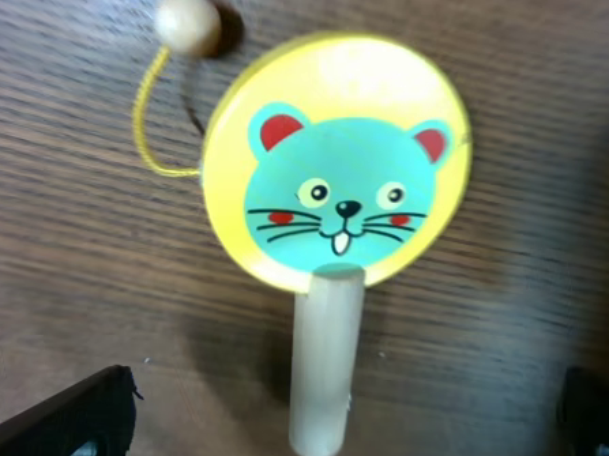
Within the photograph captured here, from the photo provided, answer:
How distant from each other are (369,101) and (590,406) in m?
0.070

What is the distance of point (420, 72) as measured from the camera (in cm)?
7.3

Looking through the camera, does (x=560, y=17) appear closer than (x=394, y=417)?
Yes

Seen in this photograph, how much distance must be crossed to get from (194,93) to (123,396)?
0.065 metres

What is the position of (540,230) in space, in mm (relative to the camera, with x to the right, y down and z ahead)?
(56, 1, 99)

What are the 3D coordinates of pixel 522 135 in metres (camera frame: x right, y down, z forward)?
(0.047, -0.020, 0.091)

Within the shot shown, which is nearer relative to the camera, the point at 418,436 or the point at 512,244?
the point at 512,244

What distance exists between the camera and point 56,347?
0.412 ft

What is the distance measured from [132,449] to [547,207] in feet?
0.451

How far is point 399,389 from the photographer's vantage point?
0.400 ft

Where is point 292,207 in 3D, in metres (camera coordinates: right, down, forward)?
(-0.002, -0.004, 0.081)

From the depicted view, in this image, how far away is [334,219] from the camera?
84mm

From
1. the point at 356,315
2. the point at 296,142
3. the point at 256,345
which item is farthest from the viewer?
the point at 256,345

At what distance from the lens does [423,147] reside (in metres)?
0.080

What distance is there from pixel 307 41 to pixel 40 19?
0.057 meters

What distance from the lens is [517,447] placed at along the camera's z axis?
128mm

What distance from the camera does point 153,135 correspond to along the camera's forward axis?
0.099 metres

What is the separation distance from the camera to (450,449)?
0.130 metres

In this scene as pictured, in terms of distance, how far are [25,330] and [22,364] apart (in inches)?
0.48

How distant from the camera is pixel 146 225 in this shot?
108 mm

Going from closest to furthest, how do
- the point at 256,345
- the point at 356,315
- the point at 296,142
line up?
1. the point at 296,142
2. the point at 356,315
3. the point at 256,345

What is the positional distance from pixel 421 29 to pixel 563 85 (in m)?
0.032
